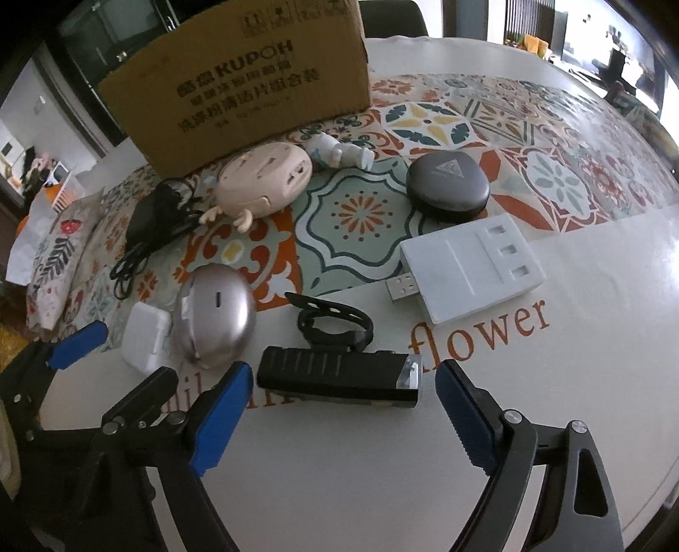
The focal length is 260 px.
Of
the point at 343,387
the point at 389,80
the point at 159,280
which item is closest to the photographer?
the point at 343,387

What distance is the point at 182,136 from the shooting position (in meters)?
0.169

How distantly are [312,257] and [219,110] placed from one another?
160 mm

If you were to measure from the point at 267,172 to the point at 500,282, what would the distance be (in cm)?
14.9

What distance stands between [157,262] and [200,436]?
0.186 metres

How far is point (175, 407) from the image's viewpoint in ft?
0.440

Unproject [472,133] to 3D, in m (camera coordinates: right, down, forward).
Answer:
(0.121, -0.149, 0.190)

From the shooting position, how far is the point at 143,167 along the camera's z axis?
0.921 ft

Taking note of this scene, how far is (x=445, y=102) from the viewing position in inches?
8.58

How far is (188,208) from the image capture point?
0.659 ft

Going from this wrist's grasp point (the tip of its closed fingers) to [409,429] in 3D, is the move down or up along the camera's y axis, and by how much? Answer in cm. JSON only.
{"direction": "down", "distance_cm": 3.1}

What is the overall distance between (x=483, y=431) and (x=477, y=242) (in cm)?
10.0

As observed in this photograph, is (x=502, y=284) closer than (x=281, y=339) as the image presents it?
Yes

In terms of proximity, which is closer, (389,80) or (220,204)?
(220,204)

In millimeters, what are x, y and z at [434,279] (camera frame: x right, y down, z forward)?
(45, -7, 124)

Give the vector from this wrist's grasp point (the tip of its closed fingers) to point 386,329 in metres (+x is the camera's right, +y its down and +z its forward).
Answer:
(0.022, -0.017, 0.006)

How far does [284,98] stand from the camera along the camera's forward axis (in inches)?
7.08

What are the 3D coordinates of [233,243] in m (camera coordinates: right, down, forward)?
(-0.080, -0.035, 0.175)

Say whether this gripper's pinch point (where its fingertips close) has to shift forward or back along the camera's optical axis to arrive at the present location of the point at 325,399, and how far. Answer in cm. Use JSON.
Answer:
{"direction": "back", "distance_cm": 2.0}

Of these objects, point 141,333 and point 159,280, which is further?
point 159,280

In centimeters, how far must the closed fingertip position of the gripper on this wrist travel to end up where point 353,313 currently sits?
2.7

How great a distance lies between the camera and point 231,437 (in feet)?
0.405

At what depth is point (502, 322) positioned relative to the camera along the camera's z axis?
0.125 m

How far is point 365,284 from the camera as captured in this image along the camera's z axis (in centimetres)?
14.7

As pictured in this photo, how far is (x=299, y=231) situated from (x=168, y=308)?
115 mm

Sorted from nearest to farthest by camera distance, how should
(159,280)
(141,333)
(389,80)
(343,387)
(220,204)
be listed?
(343,387)
(141,333)
(220,204)
(159,280)
(389,80)

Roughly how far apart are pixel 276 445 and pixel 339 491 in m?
0.042
